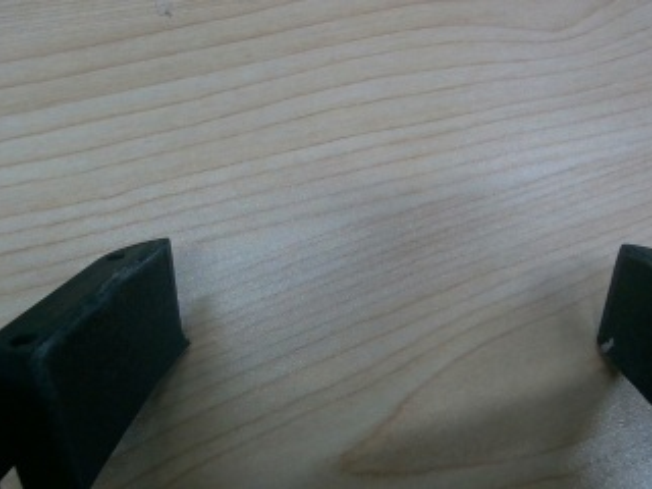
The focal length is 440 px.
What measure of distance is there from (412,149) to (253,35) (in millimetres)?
63

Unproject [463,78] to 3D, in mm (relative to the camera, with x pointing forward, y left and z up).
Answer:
(127, -40, 48)

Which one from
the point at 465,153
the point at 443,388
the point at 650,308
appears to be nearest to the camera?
the point at 650,308

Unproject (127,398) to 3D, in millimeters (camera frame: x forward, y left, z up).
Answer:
(72, 32, -25)

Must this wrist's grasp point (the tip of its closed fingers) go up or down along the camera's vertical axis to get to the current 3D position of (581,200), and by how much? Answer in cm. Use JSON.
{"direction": "up", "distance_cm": 1.9}

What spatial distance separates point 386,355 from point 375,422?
0.045 feet

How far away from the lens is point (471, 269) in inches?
4.02

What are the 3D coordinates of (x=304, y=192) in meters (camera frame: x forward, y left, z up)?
(0.113, 0.005, 0.013)

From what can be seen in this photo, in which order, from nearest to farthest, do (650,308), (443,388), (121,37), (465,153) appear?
(650,308), (443,388), (465,153), (121,37)

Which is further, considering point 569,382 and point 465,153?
point 465,153

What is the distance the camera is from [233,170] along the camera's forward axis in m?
0.116

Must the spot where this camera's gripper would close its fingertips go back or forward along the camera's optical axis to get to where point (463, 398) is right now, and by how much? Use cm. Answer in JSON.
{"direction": "back", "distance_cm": 2.3}

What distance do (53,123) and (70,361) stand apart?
0.091 metres

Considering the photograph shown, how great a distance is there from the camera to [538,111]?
0.121m

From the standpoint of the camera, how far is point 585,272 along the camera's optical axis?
10.1 cm

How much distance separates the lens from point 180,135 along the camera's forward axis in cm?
12.2

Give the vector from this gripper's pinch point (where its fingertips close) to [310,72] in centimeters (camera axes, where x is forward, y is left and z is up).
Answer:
(1.7, 2.0, 5.8)

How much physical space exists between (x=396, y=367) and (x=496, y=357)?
0.022 m

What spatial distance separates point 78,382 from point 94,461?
0.013 metres

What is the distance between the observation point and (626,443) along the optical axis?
0.280 ft

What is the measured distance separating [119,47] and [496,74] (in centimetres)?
11.3

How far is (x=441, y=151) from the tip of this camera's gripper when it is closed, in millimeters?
36

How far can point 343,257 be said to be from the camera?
10.5 cm

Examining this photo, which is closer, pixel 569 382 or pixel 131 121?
pixel 569 382

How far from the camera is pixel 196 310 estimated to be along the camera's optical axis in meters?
0.101

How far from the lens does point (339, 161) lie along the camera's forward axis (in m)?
0.116

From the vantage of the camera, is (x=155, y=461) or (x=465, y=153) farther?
(x=465, y=153)
